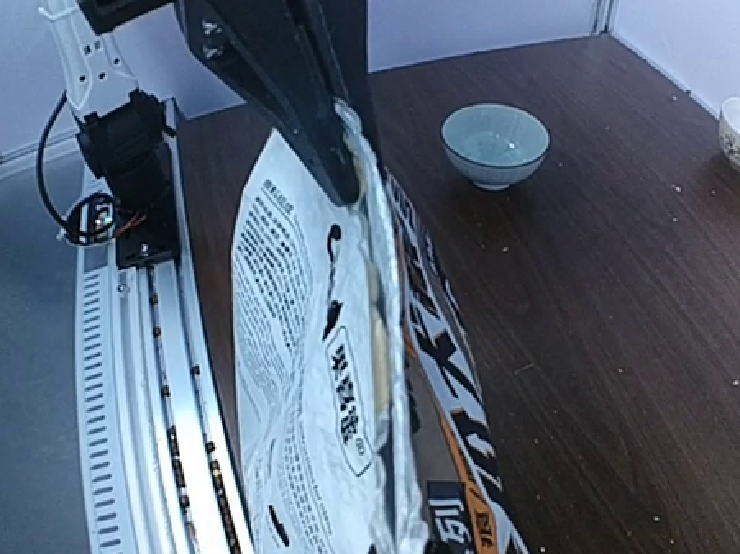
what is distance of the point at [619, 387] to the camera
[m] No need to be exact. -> 0.42 meters
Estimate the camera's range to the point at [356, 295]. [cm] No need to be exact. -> 15 centimeters
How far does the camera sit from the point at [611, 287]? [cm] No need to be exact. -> 48 centimeters
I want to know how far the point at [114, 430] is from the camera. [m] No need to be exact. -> 0.42 meters
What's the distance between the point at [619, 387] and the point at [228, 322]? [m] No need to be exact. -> 0.34 meters
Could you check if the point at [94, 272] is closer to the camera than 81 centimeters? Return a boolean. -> True
